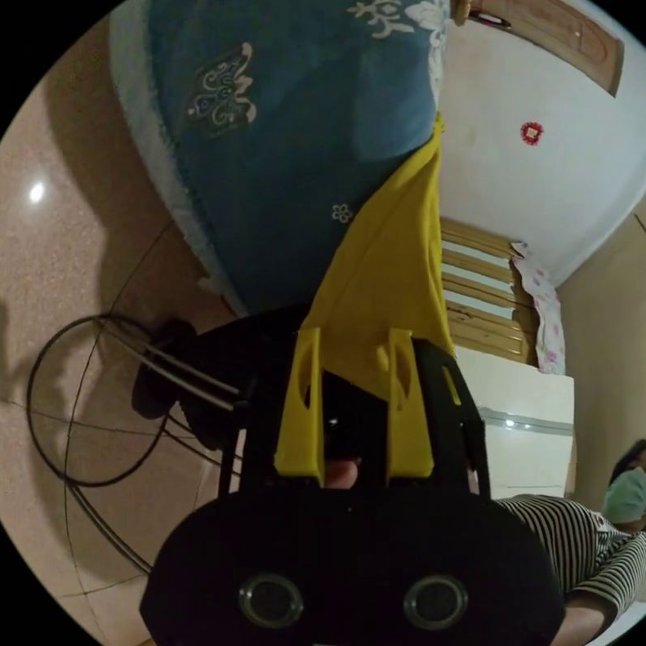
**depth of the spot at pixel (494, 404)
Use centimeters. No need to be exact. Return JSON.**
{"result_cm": 215}

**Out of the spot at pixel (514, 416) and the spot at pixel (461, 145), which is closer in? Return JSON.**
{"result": "spot at pixel (514, 416)"}

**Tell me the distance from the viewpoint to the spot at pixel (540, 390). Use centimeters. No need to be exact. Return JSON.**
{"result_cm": 207}

